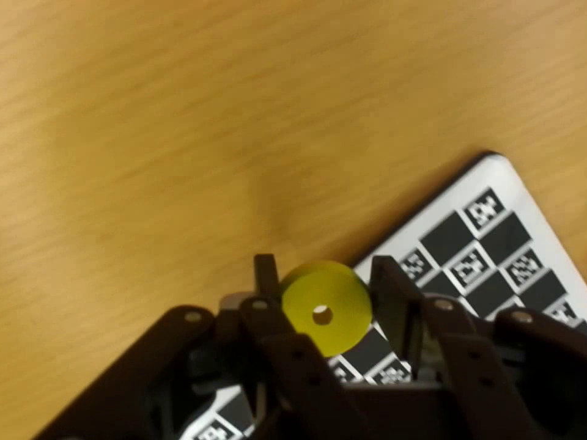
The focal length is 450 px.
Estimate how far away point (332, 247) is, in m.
0.20
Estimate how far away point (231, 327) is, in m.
0.12
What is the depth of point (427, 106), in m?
0.18
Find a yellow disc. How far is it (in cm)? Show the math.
Pixel: (324, 336)
Edge pixels: (294, 268), (361, 340)
Span in pixels = √((361 - 294)² + (340 - 268)²) = 98 px
True span ≈ 3.7 cm
Distance from the camera = focal length · true span / span in pixels = 450 · 3.7 / 98 = 17.0 cm
